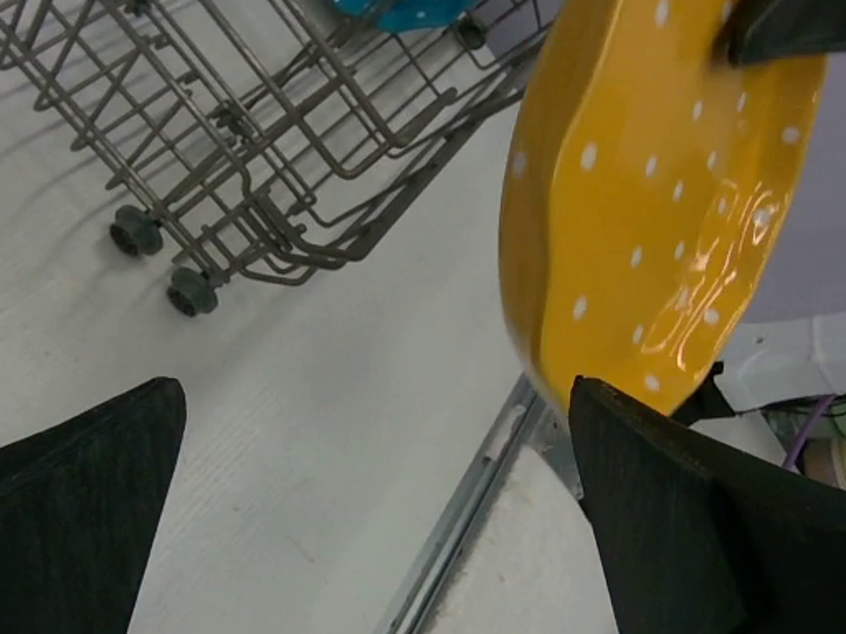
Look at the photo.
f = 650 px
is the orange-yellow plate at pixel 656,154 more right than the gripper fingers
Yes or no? yes
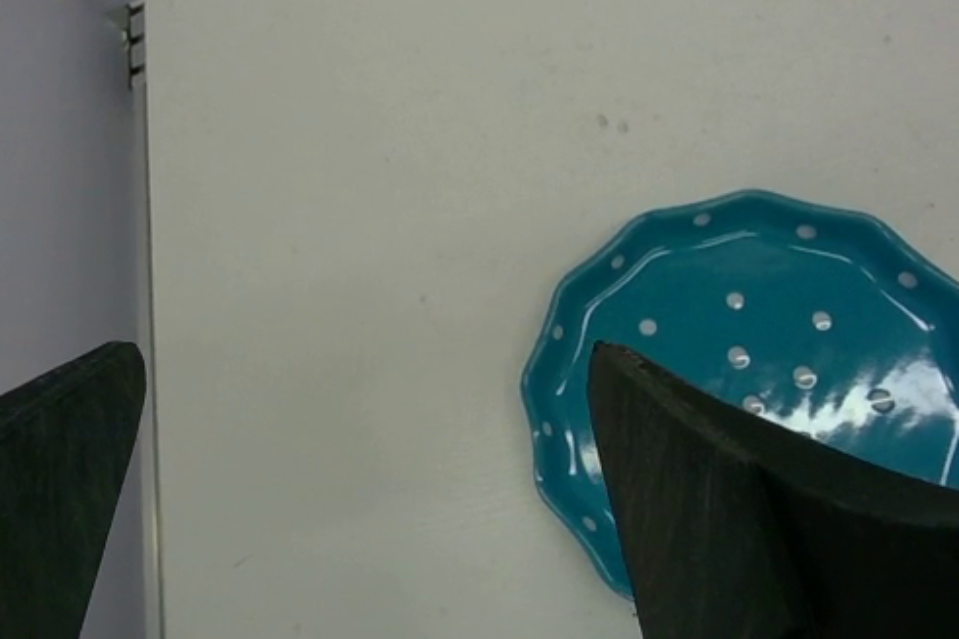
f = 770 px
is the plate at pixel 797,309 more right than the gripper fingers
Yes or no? yes
